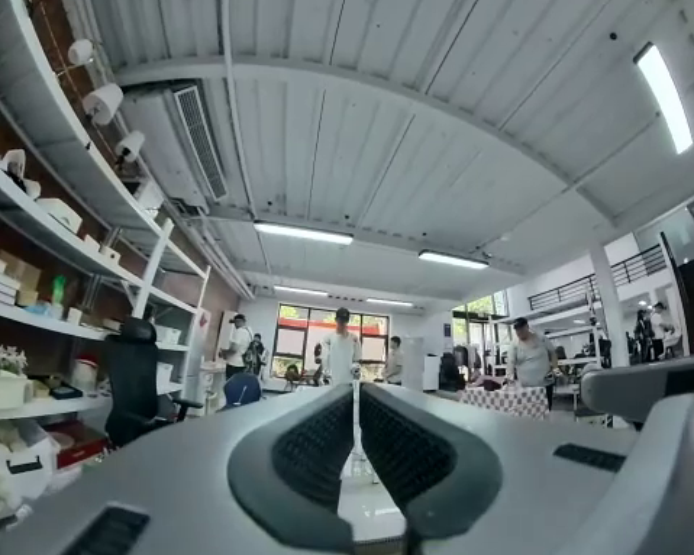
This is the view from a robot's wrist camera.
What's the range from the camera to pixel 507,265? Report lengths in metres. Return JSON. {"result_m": 3.396}
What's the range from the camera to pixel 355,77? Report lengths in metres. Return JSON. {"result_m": 1.111}
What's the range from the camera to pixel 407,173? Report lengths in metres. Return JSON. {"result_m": 2.002}
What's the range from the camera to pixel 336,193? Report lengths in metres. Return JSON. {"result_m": 2.386}
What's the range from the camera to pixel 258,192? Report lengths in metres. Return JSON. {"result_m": 2.422}
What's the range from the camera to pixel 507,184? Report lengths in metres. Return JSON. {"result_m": 1.876}
